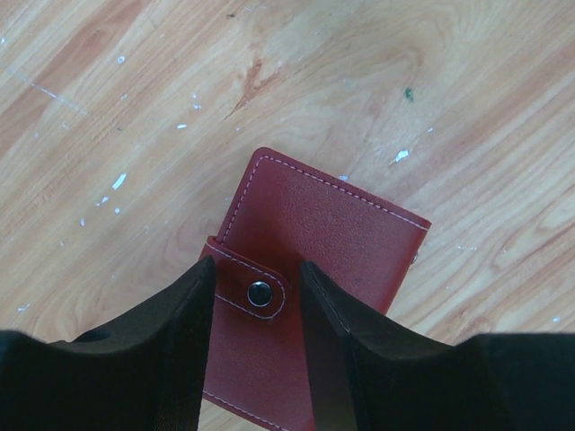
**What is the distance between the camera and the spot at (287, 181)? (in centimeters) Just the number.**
15.0

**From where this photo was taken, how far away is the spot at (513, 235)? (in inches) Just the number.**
6.8

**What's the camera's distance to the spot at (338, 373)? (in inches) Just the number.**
3.0

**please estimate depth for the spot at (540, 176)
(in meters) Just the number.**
0.170

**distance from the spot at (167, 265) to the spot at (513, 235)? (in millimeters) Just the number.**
152

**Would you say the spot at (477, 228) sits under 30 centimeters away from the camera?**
Yes.

